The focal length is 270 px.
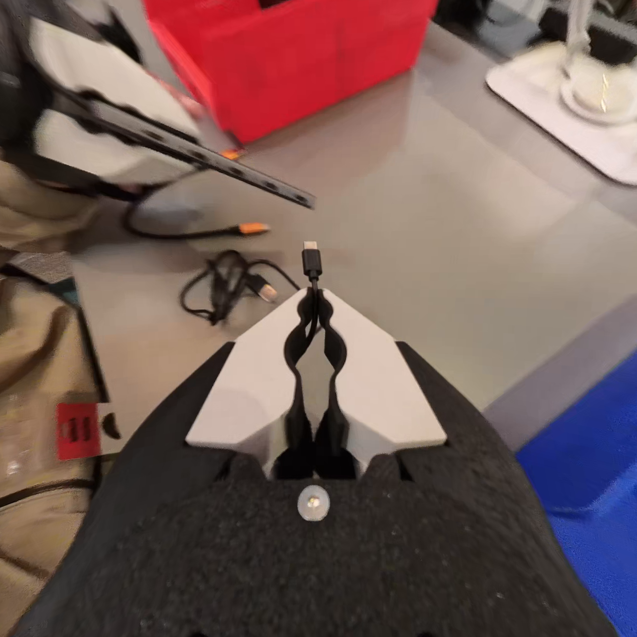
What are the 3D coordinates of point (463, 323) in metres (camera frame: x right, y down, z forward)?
(0.125, 0.004, 0.230)

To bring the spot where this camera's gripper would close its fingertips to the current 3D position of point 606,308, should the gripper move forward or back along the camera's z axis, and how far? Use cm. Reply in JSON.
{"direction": "forward", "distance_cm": 7.7}

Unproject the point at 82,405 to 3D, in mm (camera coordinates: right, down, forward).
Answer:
(-230, 85, 260)

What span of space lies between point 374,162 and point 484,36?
0.994ft

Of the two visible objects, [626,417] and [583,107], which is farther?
[583,107]

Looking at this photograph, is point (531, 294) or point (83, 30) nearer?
point (83, 30)

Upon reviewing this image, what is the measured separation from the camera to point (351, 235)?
268 mm

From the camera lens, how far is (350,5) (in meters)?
0.26

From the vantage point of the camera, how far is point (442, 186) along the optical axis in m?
0.29

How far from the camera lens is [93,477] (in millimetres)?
233

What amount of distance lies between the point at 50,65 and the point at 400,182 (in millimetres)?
276

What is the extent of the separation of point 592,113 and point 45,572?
0.67m

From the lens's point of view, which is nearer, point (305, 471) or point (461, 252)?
point (305, 471)

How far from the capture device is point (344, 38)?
28.3 cm

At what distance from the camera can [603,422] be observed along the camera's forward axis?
0.483ft

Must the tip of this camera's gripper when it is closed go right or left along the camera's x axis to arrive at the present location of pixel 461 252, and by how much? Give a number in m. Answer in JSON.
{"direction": "right", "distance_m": 0.138}

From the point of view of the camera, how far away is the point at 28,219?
9.28 inches

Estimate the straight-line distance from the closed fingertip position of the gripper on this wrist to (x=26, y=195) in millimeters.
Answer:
260

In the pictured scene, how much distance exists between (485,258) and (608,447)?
0.577 feet

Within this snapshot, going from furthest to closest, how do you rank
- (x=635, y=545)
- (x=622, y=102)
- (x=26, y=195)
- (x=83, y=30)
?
(x=622, y=102), (x=26, y=195), (x=635, y=545), (x=83, y=30)

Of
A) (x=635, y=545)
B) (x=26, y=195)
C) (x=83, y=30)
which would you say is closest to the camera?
(x=83, y=30)

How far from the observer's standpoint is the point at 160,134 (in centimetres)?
14.0

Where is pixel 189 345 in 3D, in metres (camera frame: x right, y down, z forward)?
(-0.111, 0.024, 0.231)

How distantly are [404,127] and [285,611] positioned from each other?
40.8cm

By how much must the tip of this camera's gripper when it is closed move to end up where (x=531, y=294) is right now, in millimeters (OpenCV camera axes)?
(190, -7, 85)

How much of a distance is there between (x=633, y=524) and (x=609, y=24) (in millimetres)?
559

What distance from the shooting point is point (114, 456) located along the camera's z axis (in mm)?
243
